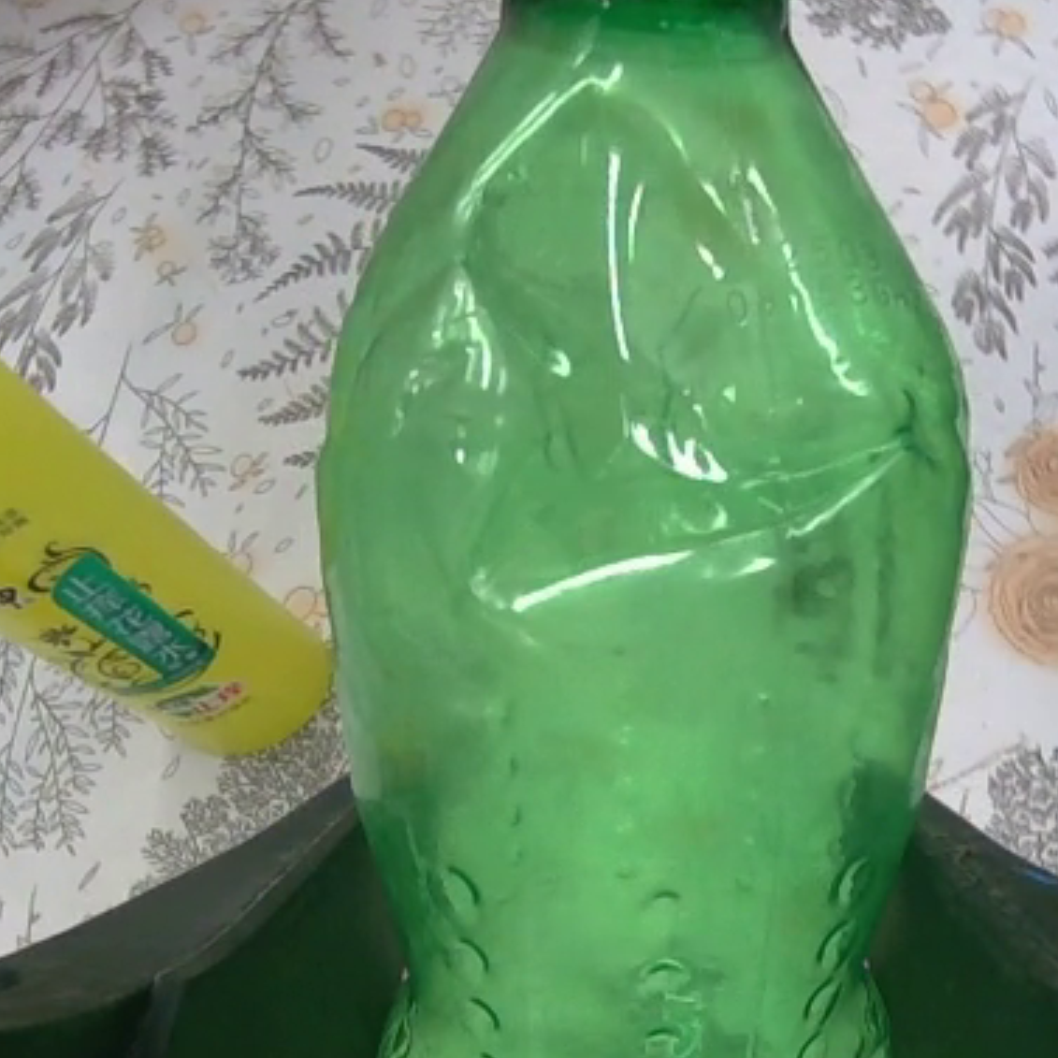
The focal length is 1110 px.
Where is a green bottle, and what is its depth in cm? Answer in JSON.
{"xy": [646, 461], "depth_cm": 8.7}
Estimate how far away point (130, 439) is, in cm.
35.2
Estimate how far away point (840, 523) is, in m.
0.090
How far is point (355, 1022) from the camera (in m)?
0.117
